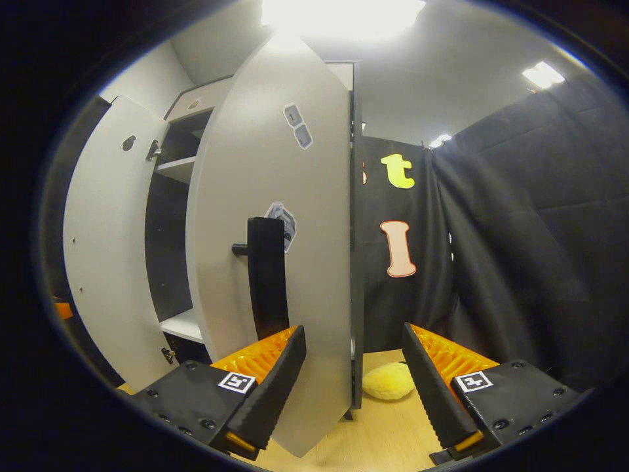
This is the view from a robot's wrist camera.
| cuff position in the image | Not in view |
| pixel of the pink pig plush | No pink pig plush visible |
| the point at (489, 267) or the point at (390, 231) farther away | point at (390, 231) |
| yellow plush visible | Y |
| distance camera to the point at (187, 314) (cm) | 48.9 |
